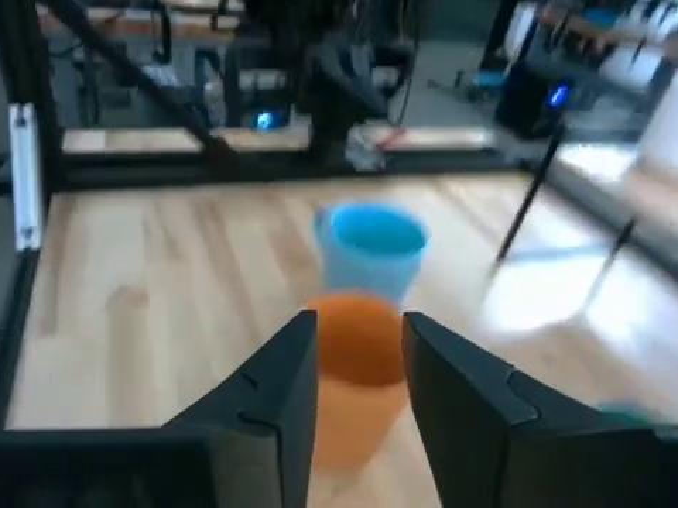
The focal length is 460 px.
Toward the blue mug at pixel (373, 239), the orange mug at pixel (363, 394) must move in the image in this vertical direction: up.
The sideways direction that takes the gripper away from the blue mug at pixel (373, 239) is left.
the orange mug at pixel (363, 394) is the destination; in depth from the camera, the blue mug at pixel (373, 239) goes closer
